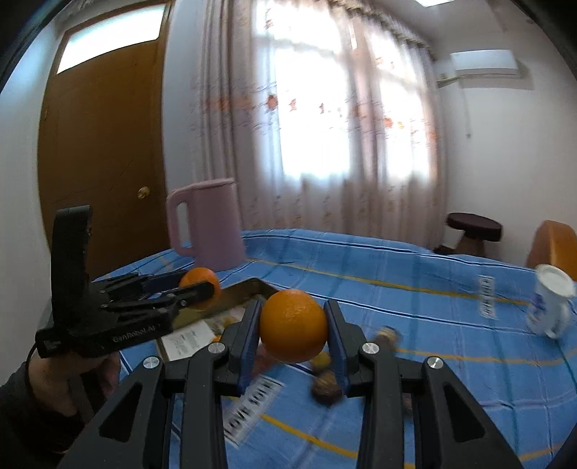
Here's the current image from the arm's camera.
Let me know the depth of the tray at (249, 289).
38 cm

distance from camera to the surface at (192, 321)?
33 cm

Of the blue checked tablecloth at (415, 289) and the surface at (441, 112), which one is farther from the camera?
The surface at (441, 112)

